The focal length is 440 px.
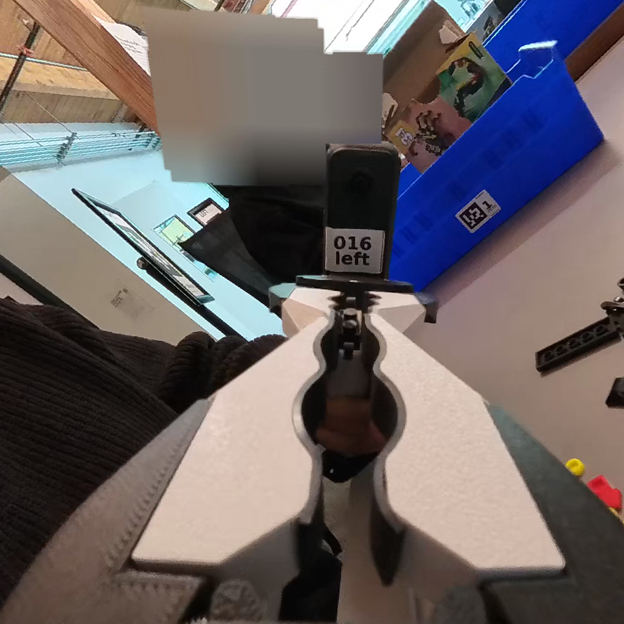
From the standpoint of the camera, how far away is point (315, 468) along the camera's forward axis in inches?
3.06

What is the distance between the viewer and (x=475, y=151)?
1.497 feet

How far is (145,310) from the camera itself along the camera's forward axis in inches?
159.07

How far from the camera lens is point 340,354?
0.15 meters

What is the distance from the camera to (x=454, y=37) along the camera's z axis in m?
0.56

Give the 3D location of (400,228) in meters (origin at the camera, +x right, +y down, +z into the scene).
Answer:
(0.104, -0.092, 0.511)

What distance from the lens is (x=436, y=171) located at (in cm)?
47.3

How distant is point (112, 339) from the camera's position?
43.0 centimetres

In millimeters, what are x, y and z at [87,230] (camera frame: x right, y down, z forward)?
(-1856, -650, 4002)

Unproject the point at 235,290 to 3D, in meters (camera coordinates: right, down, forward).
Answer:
(-0.725, -0.181, 4.477)

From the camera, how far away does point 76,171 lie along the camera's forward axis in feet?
14.89

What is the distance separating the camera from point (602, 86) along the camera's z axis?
0.56 m
